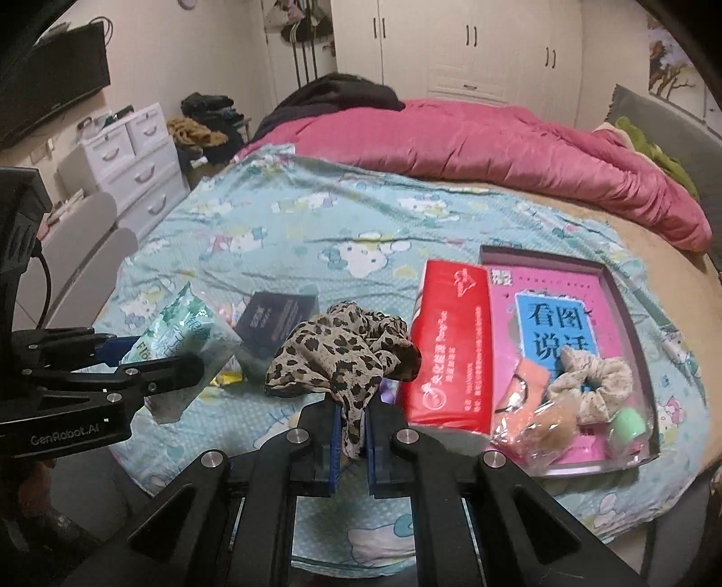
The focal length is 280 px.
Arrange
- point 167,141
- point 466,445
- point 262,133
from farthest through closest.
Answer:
point 167,141 → point 262,133 → point 466,445

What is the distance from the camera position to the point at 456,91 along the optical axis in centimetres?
181.8

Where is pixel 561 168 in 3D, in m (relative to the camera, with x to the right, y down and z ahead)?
(0.510, -0.349, 0.482)

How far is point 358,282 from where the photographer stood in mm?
371

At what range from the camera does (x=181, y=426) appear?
247 mm

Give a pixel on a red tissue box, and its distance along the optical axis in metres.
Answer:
[451,343], 0.207 metres

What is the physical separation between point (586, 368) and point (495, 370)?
0.344ft

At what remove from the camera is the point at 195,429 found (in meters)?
0.245

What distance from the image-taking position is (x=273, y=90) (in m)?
2.412

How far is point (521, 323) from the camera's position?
0.980 ft

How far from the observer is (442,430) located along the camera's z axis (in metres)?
0.164

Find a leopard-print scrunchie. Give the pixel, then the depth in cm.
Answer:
[343, 357], 12.2 cm

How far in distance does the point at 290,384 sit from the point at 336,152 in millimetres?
585

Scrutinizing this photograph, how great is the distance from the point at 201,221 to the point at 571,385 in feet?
2.178

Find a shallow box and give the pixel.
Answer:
[604, 318]

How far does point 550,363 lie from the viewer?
25.5 cm

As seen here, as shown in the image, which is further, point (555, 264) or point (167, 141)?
point (167, 141)

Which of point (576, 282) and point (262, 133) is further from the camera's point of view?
point (262, 133)

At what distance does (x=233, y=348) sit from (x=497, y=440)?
0.752ft

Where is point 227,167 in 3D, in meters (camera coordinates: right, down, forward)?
(-0.406, -0.448, 0.734)

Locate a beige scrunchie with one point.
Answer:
(591, 384)
